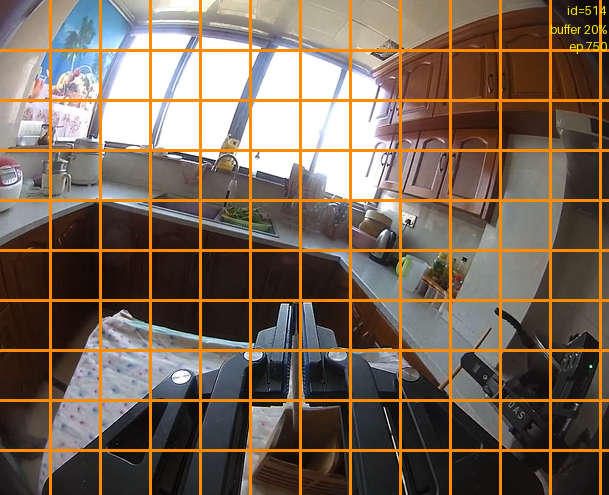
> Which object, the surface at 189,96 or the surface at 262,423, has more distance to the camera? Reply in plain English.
When the surface at 189,96 and the surface at 262,423 are compared by camera distance, the farther is the surface at 189,96.
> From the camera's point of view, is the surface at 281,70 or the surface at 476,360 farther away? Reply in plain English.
As for the surface at 476,360 and the surface at 281,70, the farther away is the surface at 281,70.
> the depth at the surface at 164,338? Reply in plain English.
From where the picture was taken, the surface at 164,338 is about 16.3 inches away.
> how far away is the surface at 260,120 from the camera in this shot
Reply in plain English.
The estimated depth of the surface at 260,120 from the camera is 64.7 inches.
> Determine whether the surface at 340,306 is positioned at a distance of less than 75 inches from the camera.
Yes.
